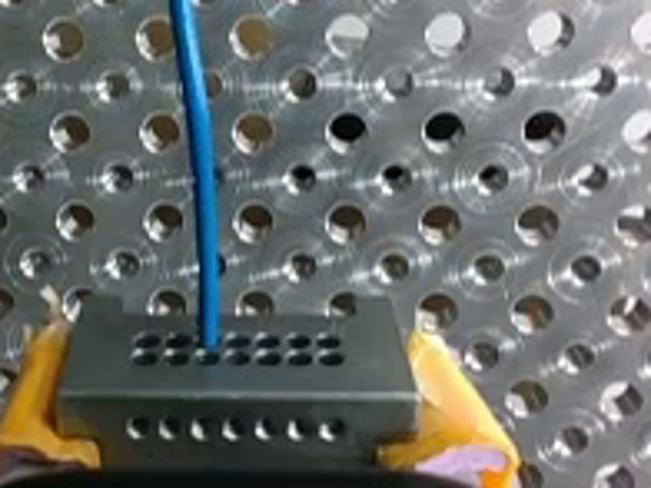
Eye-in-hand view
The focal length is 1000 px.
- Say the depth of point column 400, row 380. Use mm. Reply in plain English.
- From the lens, point column 400, row 380 is about 115 mm away.
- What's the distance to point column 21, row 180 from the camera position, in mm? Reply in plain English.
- The camera sees point column 21, row 180 at a depth of 217 mm.
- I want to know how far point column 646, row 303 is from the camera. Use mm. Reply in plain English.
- Relative to the camera, point column 646, row 303 sits at a depth of 224 mm.
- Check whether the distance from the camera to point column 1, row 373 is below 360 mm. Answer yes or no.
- yes
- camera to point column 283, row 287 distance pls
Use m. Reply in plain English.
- Looking through the camera, point column 283, row 287 is about 0.223 m away.
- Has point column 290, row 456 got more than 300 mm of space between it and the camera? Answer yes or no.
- no
